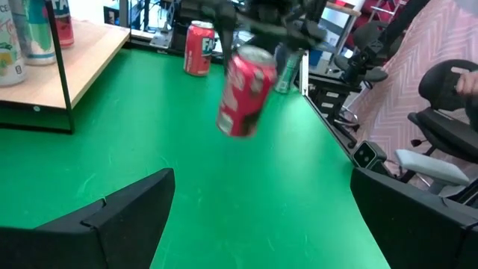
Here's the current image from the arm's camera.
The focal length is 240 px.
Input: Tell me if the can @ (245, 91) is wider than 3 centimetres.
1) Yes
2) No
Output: 1
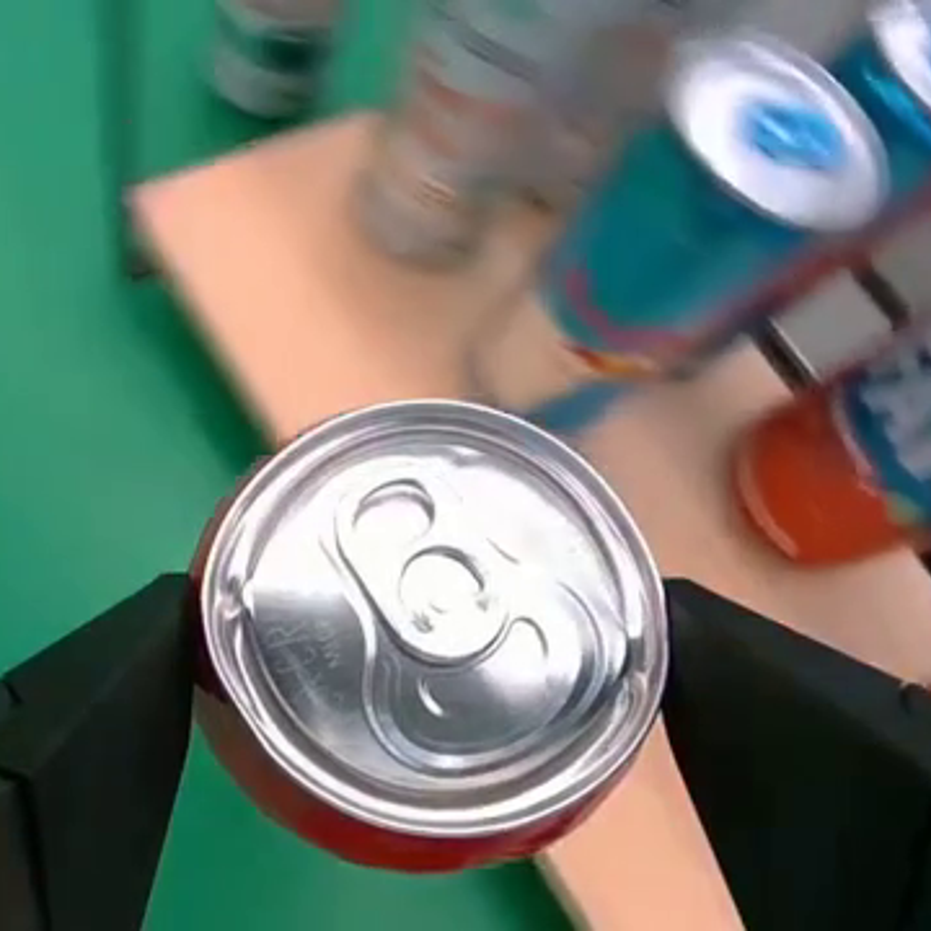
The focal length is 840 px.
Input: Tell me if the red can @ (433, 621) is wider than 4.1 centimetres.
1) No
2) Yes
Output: 2
